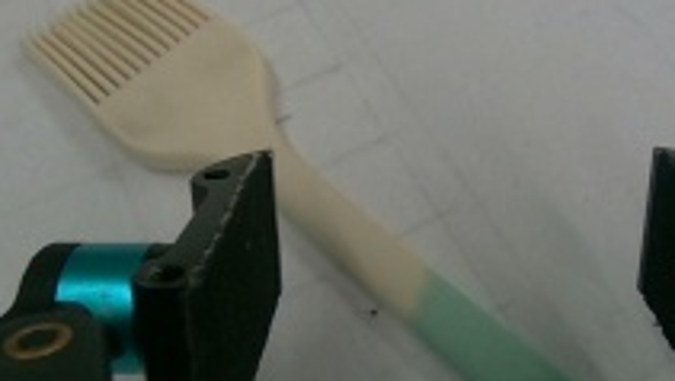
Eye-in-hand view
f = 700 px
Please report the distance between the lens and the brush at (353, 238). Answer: About 12.3 cm.
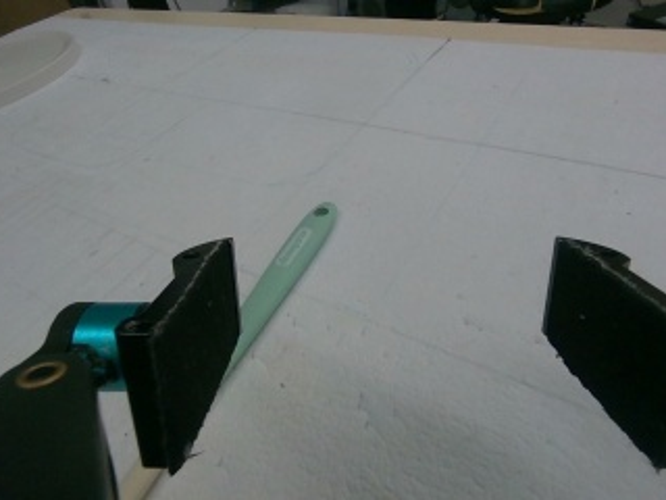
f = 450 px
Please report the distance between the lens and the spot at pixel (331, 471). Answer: About 13.4 cm.
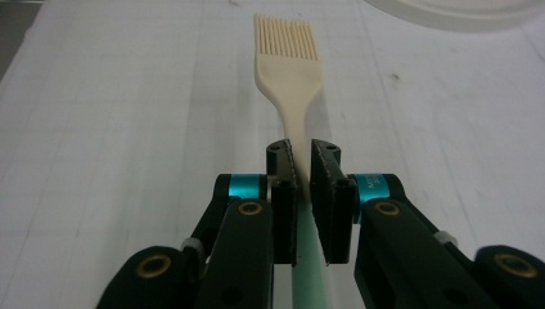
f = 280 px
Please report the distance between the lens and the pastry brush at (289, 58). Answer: About 12.7 cm.
